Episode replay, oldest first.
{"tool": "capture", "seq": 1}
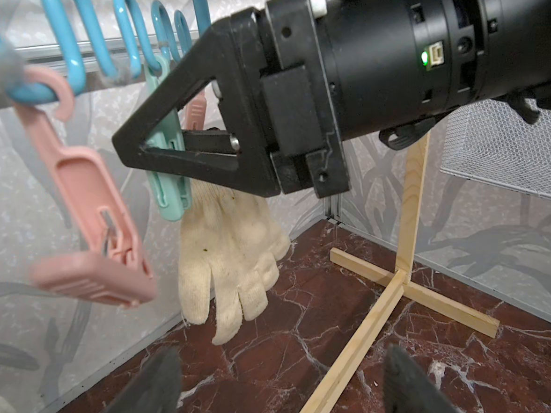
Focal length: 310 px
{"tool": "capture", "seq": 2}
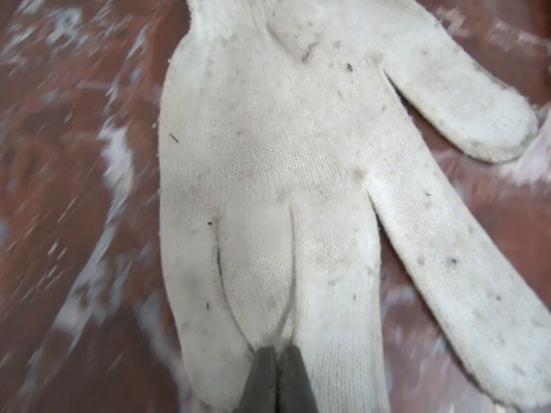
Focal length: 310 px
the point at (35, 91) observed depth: 16.6 cm.
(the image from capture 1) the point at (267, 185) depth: 12.9 cm.
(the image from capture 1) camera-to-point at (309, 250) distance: 64.9 cm.
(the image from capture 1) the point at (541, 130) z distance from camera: 44.1 cm.
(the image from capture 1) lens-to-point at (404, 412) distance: 8.1 cm.
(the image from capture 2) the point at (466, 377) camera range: 9.8 cm.
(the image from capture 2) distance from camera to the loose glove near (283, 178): 12.0 cm.
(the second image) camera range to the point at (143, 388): 11.2 cm.
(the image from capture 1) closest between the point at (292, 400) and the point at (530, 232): The point at (292, 400).
